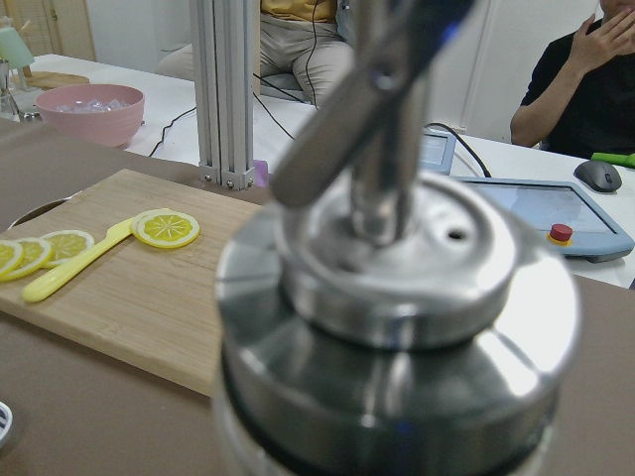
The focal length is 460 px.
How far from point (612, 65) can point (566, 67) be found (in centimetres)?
10.9

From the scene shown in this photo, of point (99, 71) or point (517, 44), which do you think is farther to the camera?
point (517, 44)

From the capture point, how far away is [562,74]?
49.06 inches

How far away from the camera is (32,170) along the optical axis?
0.595m

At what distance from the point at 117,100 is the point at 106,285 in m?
0.713

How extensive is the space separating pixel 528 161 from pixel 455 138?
0.546 ft

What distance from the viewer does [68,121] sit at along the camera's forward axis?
81.0cm

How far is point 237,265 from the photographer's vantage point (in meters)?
0.126

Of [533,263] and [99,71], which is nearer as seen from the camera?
[533,263]

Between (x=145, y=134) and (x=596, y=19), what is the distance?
1.220m

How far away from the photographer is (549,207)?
77.0 centimetres

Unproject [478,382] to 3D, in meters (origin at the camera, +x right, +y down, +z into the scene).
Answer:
(0.034, 0.031, 0.099)

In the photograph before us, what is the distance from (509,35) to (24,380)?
225.6 centimetres

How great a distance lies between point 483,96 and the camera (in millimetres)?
2211

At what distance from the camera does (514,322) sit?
0.357 feet

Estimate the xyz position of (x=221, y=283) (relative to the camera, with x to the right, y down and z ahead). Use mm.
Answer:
(-26, 12, 121)

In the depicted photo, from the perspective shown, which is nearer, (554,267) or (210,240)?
(554,267)

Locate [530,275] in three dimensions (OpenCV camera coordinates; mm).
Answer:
(55, 10, 119)

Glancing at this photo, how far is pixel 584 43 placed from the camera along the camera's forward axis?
3.840 ft

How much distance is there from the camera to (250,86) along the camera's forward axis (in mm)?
528

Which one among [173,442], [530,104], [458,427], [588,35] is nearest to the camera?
[458,427]

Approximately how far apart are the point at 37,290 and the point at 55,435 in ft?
0.423

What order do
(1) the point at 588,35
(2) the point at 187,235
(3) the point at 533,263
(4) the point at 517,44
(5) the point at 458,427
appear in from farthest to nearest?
(4) the point at 517,44
(1) the point at 588,35
(2) the point at 187,235
(3) the point at 533,263
(5) the point at 458,427
